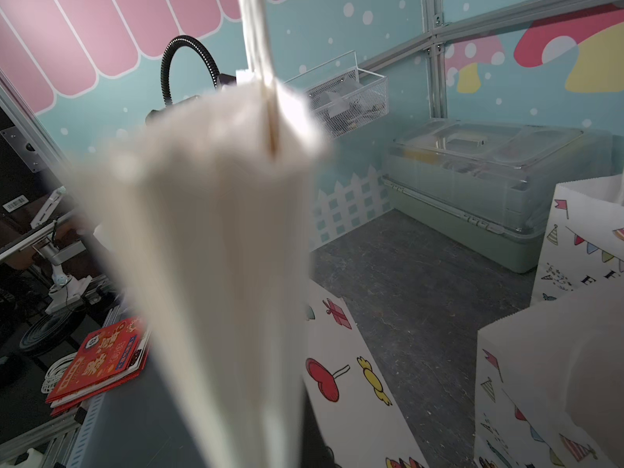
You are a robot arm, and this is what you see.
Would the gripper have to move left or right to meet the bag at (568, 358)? Right, as far as I can tell.
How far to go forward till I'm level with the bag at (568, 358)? 0.075 m along the approach axis.
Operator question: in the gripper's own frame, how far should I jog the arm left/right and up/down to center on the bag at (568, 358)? You'd move 0.219 m right and 0.084 m down.
